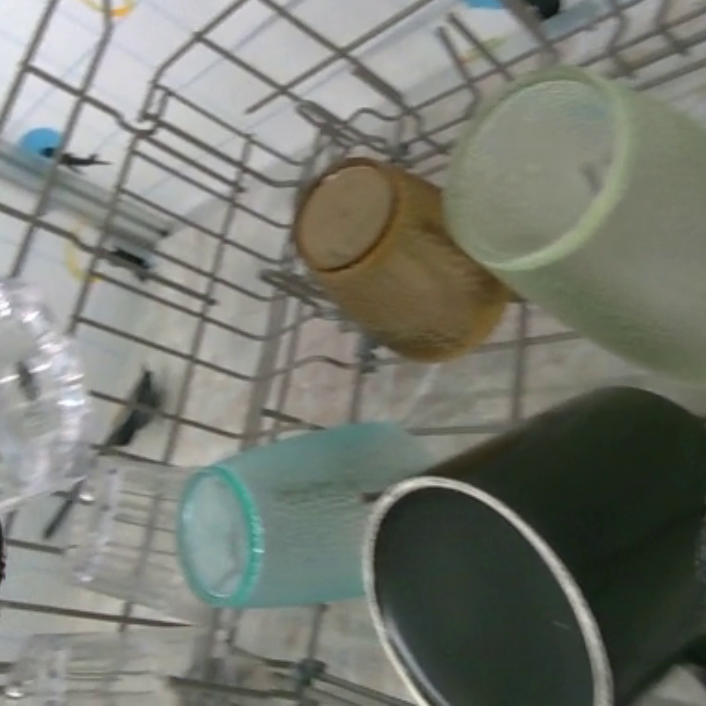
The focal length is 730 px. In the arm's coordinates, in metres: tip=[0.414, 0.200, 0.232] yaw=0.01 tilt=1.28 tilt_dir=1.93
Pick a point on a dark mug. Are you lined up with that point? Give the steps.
Dark mug: pixel (532, 577)
Spot straight below the gripper: right of the image
Error right in the image ~ -0.040 m
Error up in the image ~ 0.019 m
Image right, in the arm's axes = (cos(yaw), sin(yaw)) = (cos(0.01), sin(0.01)) = (1.000, 0.010)
Image up, in the arm's axes = (-sin(yaw), cos(yaw)) = (-0.010, 1.000)
Move = error right * image right + error up * image up = -0.040 * (1.000, 0.010) + 0.019 * (-0.010, 1.000) = (-0.040, 0.019) m
New position = tip + move = (0.414, 0.200) + (-0.040, 0.019) = (0.374, 0.219) m
Length of the move = sqrt((-0.040)**2 + 0.019**2) = 0.044 m
Lined up (within 0.02 m)? 0.044 >= 0.02, so no
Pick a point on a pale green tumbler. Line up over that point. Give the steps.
Pale green tumbler: pixel (597, 201)
Spot straight below the gripper: right of the image
Error right in the image ~ 0.016 m, after correcting for the viewing angle (in raw pixels, the point is left of the landing spot)
Error up in the image ~ 0.089 m
Image right, in the arm's axes = (cos(yaw), sin(yaw)) = (cos(0.01), sin(0.01)) = (1.000, 0.010)
Image up, in the arm's axes = (-sin(yaw), cos(yaw)) = (-0.010, 1.000)
Move = error right * image right + error up * image up = 0.016 * (1.000, 0.010) + 0.089 * (-0.010, 1.000) = (0.015, 0.089) m
New position = tip + move = (0.414, 0.200) + (0.015, 0.089) = (0.429, 0.289) m
Length of the move = sqrt(0.015**2 + 0.089**2) = 0.090 m
Lined up already (within 0.02 m)? 0.090 >= 0.02, so no
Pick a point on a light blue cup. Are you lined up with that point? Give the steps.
Light blue cup: pixel (273, 519)
Spot straight below the gripper: right of the image
Error right in the image ~ -0.152 m
Error up in the image ~ 0.063 m
Image right, in the arm's axes = (cos(yaw), sin(yaw)) = (cos(0.01), sin(0.01)) = (1.000, 0.010)
Image up, in the arm's axes = (-sin(yaw), cos(yaw)) = (-0.010, 1.000)
Move = error right * image right + error up * image up = -0.152 * (1.000, 0.010) + 0.063 * (-0.010, 1.000) = (-0.153, 0.061) m
New position = tip + move = (0.414, 0.200) + (-0.153, 0.061) = (0.261, 0.261) m
Length of the move = sqrt((-0.153)**2 + 0.061**2) = 0.165 m
Lined up (within 0.02 m)? 0.165 >= 0.02, so no
